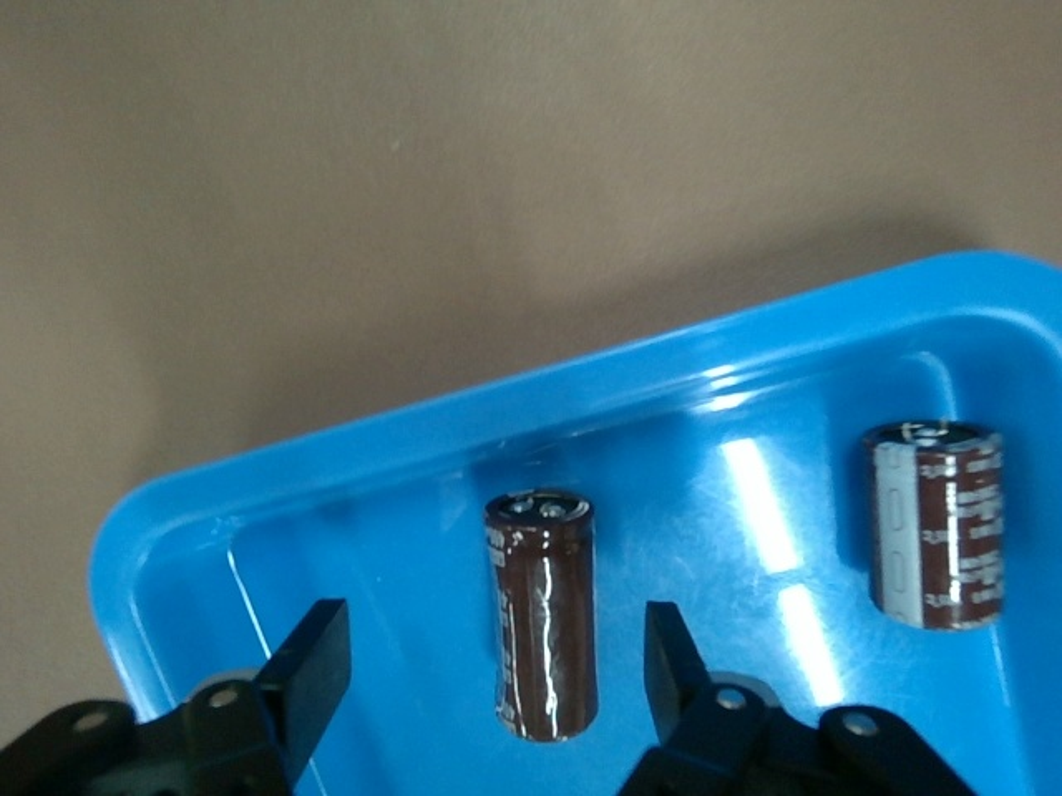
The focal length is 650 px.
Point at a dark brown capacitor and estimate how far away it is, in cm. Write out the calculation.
Pixel: (540, 529)
Endpoints: (537, 489), (546, 740)
Size in pixels = √((546 - 537)² + (740 - 489)²) = 251 px
Actual size ≈ 6.5 cm
Distance from the camera = focal length × actual size / size in pixels = 650 × 6.5 / 251 = 16.8 cm
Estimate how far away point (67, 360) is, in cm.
19.5
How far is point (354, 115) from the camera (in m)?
0.173
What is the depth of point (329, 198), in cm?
17.8
